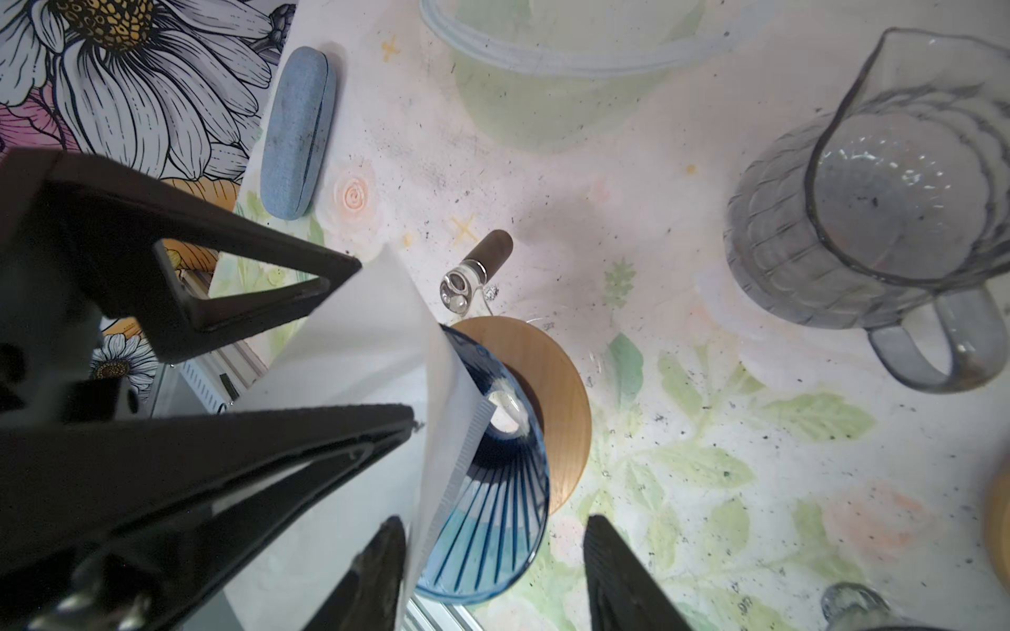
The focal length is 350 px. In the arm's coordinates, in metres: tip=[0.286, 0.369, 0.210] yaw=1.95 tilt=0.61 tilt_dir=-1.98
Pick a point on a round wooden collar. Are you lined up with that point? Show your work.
Round wooden collar: at (521, 345)
Going straight down, the gripper lands at: (564, 443)
Error right in the picture: about -0.021 m
Error up in the picture: about 0.042 m
Picture right, in the arm's axes = (cos(yaw), sin(yaw)) = (cos(1.95), sin(1.95)) = (-0.370, 0.929)
Picture up, in the arm's axes = (-sin(yaw), cos(yaw)) = (-0.929, -0.370)
Move = error right * picture right + error up * picture up = -0.021 * (-0.370, 0.929) + 0.042 * (-0.929, -0.370) = (-0.031, -0.035) m
Goal = tip + move = (0.286, 0.369) + (-0.031, -0.035) = (0.255, 0.334) m
Distance to move = sqrt((-0.031)^2 + (-0.035)^2) = 0.047 m
Lined up (within 0.02 m)? 0.047 >= 0.02, so no
